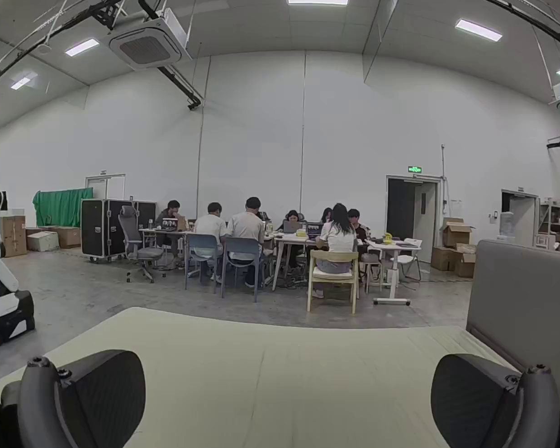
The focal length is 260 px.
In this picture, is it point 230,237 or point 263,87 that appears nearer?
point 230,237

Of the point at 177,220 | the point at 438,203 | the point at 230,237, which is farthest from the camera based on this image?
the point at 438,203

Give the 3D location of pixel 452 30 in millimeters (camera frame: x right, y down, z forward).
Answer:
(3818, -4447, 3850)

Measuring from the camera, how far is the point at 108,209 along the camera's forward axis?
14.717ft

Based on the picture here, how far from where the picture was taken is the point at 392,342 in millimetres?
1080

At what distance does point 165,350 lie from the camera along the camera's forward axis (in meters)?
0.97

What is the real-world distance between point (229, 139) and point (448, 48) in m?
6.13

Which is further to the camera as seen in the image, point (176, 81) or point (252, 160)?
point (252, 160)

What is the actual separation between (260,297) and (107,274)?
273.6cm

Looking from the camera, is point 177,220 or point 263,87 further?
point 263,87

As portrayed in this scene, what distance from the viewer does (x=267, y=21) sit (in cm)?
474.9

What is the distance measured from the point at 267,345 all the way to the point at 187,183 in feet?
19.46

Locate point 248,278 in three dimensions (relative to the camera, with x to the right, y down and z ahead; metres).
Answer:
(-0.487, 0.818, 3.827)

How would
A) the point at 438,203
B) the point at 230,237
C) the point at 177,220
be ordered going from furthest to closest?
1. the point at 438,203
2. the point at 177,220
3. the point at 230,237

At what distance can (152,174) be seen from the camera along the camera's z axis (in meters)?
6.42

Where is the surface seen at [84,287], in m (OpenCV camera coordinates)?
(-2.850, 0.889, 2.986)

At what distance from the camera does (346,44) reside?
5.44m

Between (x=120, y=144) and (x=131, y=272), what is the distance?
14.938 feet

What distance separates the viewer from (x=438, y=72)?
18.024ft

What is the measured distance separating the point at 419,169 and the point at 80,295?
23.565 ft

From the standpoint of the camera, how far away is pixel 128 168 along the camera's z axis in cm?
650.2

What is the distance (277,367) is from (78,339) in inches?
37.53

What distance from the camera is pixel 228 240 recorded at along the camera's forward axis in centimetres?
314.1
